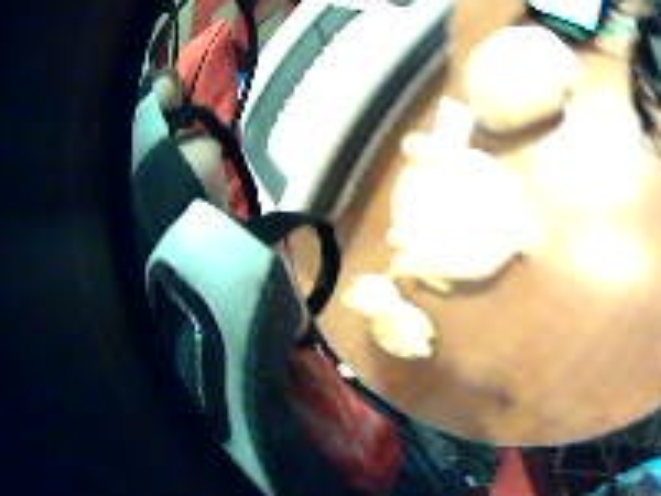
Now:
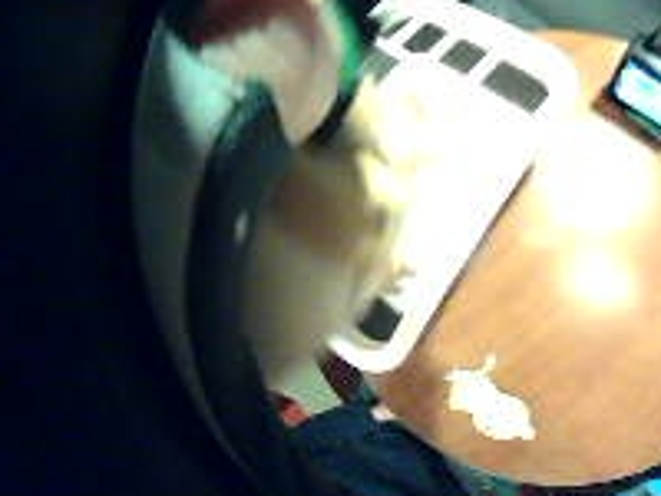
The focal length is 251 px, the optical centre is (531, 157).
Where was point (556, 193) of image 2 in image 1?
[468, 95]
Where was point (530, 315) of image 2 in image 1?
hidden
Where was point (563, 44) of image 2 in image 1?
out of view
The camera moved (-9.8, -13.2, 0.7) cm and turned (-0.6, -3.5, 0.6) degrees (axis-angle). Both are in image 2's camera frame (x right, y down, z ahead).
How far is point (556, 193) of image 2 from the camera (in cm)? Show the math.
Same point in image 1: (468, 95)
Lens distortion: small
With the camera's turn undone = (468, 95) rotated by (0.6, 3.5, -0.6) degrees = (483, 94)
Disparity in y = 94 − 193 = -99 px
Pixels from centre = 94 − 157 = -63 px
Depth = (focal length × move down − pixels from centre × move ahead) ÷ disparity = (251 × (-13.2) − (-63) × 0.7) ÷ (-99) = (-3313.2 − (-44.1)) ÷ (-99) = -3269.1 ÷ (-99) = 33.0 cm
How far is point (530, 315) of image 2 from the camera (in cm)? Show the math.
Same point in image 1: hidden, so can't triangulate
Depth ≈ 27.8 cm
